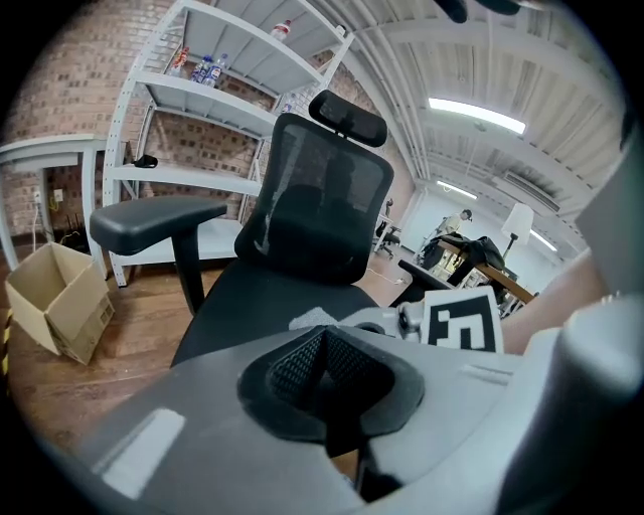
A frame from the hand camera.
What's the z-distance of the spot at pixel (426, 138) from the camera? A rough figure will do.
2597 mm
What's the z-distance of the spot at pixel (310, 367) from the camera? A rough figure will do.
86 mm
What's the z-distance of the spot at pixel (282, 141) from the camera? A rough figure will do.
438 mm
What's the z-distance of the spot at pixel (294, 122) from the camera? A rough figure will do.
448 mm
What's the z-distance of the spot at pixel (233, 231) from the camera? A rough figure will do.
1170 mm
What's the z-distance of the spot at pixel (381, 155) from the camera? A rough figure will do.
2601 mm
